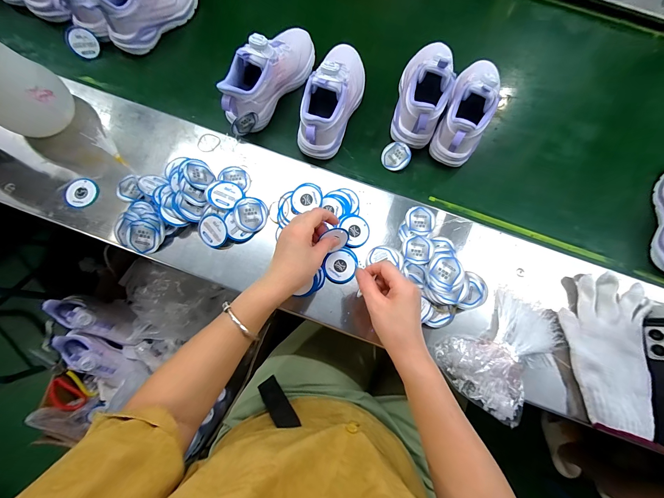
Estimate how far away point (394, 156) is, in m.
0.518
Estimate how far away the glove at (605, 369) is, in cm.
40.6
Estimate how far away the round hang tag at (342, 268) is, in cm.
44.6
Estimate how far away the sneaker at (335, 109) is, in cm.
49.4
